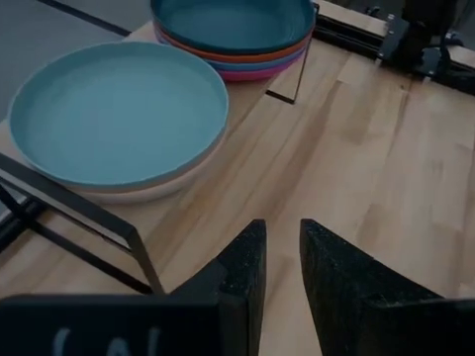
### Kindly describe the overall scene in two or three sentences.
A camera looks across a light wooden surface towards a pale blue round dish at the left and a stack of coloured dishes behind it, topped by a darker blue one. A dark, thin-barred frame stands at the lower left, beside the pale dish. The two dark fingers of a gripper extend into view from the bottom edge.

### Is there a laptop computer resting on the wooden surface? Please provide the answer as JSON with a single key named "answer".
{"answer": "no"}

### What's the pale blue plate at column 118, row 109's width, in metres? Digits only.
0.178

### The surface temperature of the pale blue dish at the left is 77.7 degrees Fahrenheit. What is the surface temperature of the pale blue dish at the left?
The surface temperature of the pale blue dish is 77.7 degrees Fahrenheit.

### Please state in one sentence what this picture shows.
The picture shows a light wooden surface with round, shallow dishes in blue and other colours, a dark rack-like frame, and the dark fingers of a gripper in the foreground.

